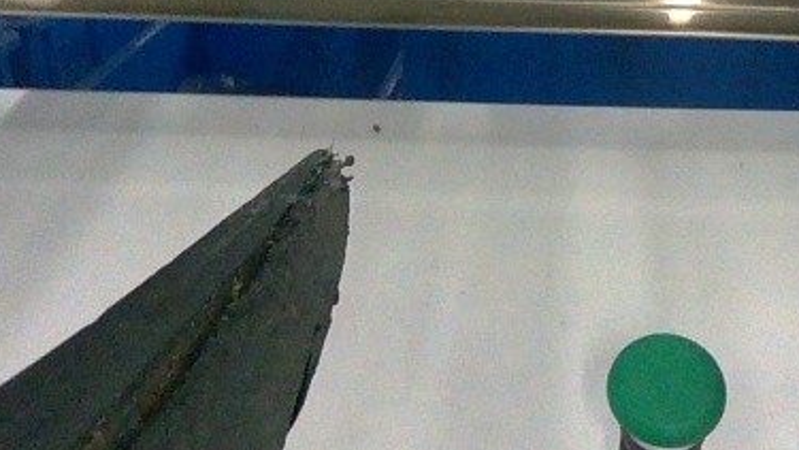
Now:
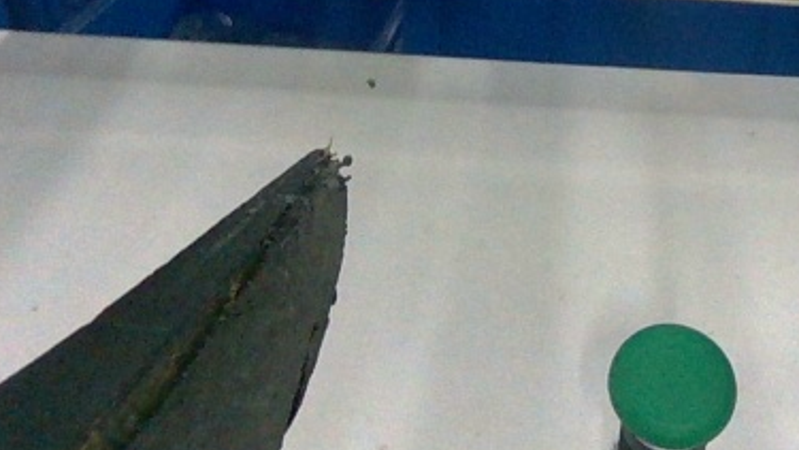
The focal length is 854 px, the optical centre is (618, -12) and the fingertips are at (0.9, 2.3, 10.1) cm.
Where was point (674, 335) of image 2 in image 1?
[668, 343]
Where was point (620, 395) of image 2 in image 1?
[617, 399]
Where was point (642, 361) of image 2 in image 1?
[638, 367]
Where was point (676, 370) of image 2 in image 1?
[670, 374]
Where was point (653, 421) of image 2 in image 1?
[649, 421]
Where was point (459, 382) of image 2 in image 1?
[463, 405]
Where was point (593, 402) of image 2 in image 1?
[594, 419]
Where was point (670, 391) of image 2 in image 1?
[665, 393]
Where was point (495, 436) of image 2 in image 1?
out of view
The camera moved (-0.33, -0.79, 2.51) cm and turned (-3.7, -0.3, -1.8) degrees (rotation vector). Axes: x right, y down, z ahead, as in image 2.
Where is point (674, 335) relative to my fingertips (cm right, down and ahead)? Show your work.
Match in image 1: (668, 343)
Lens distortion: small
Corrected for the turn = (668, 343) rotated by (3.7, 0.3, 1.8) degrees = (661, 281)
Shift in y = 281 − 335 = -54 px
Pixels from centre = 281 − (-12) = 293 px
Depth = (focal length × move down − pixels from centre × move ahead) / shift = (854 × (-0.79) − 293 × 2.51) / (-54) = (-674.66 − 735.43) / (-54) = -1410.09 / (-54) = 26.1 cm
Right of the camera = (x − centre x) × depth / focal length = (674 − 618) × 26.1 / 854 = 1.7 cm
Down from the camera = (y − centre y) × depth / focal length = (335 − (-12)) × 26.1 / 854 = 10.6 cm
From the fingertips = (right, down, depth) − fingertips = (1.7, 10.6, 26.1) − (0.9, 2.3, 10.1) = (0.8, 8.3, 16.0) cm
Between the fingers? no
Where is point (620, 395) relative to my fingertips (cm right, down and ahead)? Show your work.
Match in image 1: (617, 399)
Lens distortion: small
Corrected for the turn = (617, 399) rotated by (3.7, 0.3, 1.8) degrees = (610, 333)
Shift in y = 333 − 395 = -62 px
Pixels from centre = 333 − (-12) = 345 px
Depth = (focal length × move down − pixels from centre × move ahead) / shift = (854 × (-0.79) − 345 × 2.51) / (-62) = (-674.66 − 865.95) / (-62) = -1540.61 / (-62) = 24.8 cm
Right of the camera = (x − centre x) × depth / focal length = (620 − 618) × 24.8 / 854 = 0.1 cm
Down from the camera = (y − centre y) × depth / focal length = (395 − (-12)) × 24.8 / 854 = 11.8 cm
From the fingertips = (right, down, depth) − fingertips = (0.1, 11.8, 24.8) − (0.9, 2.3, 10.1) = (-0.8, 9.5, 14.7) cm
Between the fingers? no
